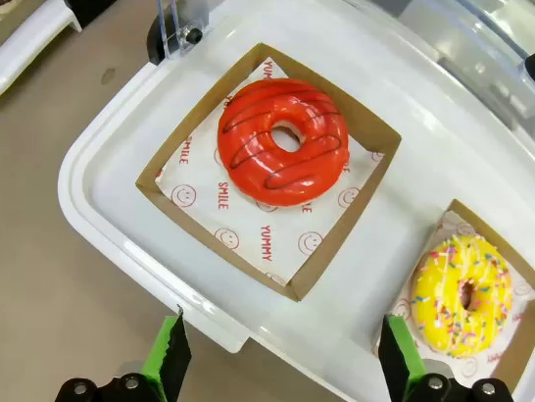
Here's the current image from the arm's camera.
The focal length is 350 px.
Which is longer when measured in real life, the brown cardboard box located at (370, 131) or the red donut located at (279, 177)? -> brown cardboard box
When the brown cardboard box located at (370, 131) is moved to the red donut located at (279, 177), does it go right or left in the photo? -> left
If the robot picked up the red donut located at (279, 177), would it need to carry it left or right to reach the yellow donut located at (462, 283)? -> right
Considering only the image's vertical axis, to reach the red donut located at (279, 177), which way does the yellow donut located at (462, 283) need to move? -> up
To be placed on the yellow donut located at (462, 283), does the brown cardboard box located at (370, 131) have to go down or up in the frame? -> down
